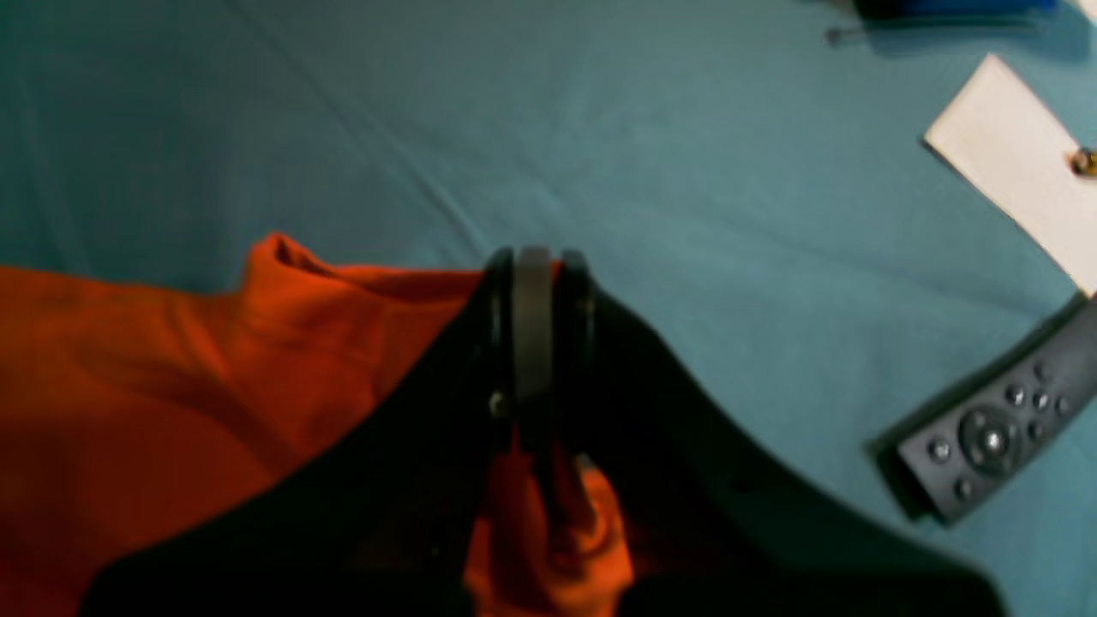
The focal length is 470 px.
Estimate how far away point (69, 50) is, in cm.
22.2
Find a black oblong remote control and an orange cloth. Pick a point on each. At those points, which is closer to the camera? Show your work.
Black oblong remote control: at (965, 452), depth ≈ 19.9 cm
Orange cloth: at (242, 384), depth ≈ 16.9 cm
Compare the depths: 16.9 < 19.9
Closer to the camera: orange cloth
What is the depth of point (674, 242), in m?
0.222
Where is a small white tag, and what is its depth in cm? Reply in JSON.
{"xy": [996, 134], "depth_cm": 24.4}
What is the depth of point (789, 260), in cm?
22.3
